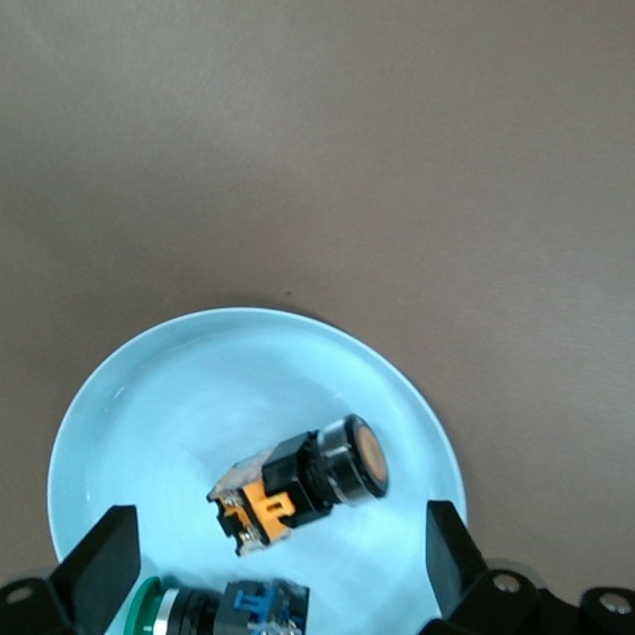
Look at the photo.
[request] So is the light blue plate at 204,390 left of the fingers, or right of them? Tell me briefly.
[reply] Left, I think.
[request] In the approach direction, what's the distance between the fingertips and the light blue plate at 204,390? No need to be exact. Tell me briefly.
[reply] 8 cm forward.
